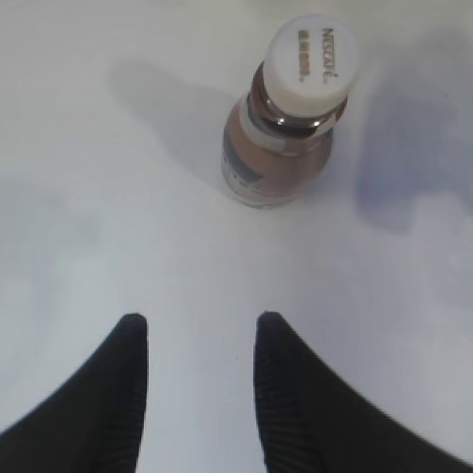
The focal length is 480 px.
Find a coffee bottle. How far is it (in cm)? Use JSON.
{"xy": [286, 118], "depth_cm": 18.4}
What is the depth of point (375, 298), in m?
0.31
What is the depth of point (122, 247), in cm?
32.6
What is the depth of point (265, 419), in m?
0.11
